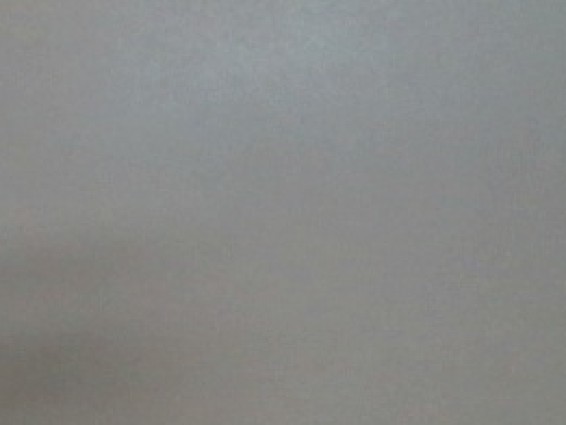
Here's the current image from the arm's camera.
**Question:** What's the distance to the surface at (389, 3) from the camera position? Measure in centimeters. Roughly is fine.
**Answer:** 63 centimeters

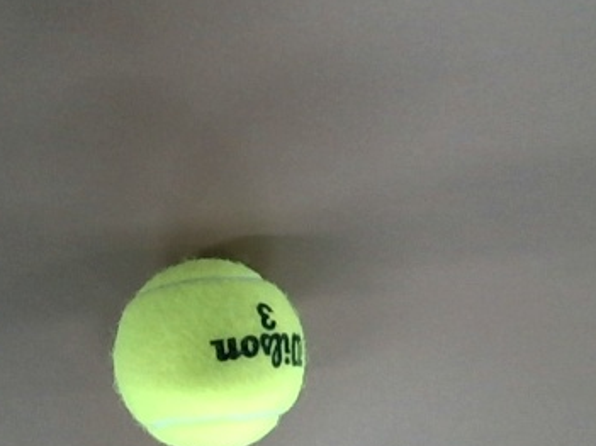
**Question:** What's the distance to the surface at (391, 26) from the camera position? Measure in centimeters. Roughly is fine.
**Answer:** 21 centimeters

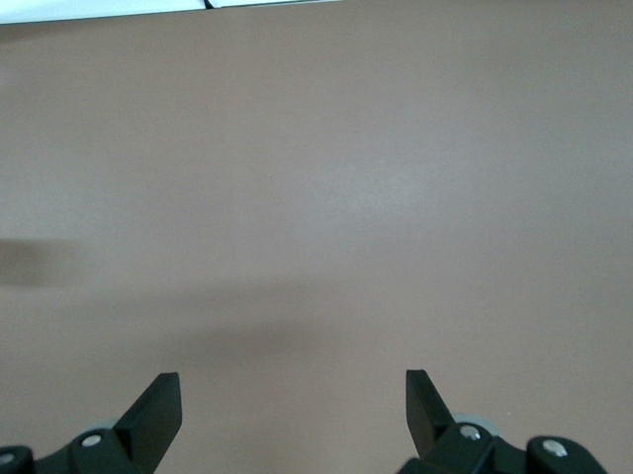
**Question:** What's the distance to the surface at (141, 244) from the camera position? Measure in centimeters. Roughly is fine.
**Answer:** 63 centimeters

